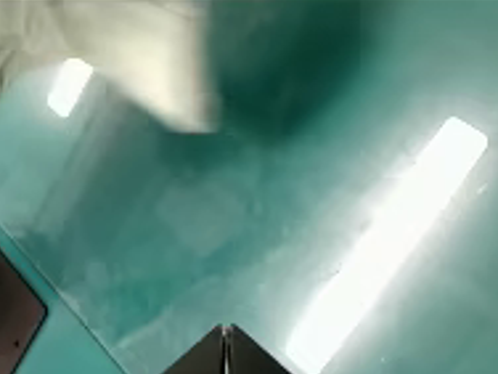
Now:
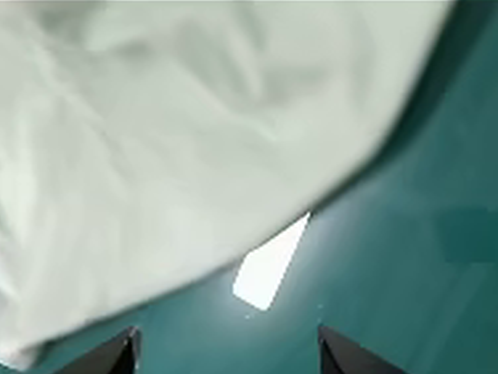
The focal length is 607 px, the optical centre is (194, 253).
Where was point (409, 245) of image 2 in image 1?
out of view
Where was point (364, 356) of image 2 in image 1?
on the gripper
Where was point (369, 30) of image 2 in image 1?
out of view
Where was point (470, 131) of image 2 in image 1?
out of view
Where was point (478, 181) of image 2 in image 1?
out of view
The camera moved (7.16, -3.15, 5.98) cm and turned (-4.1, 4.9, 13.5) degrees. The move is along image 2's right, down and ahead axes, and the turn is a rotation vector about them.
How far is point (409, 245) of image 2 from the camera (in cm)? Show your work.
In image 1: out of view, so can't triangulate
Depth ≈ 34.9 cm
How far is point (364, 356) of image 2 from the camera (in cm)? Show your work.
In image 1: it moves with the camera, so can't triangulate
Depth ≈ 14.8 cm
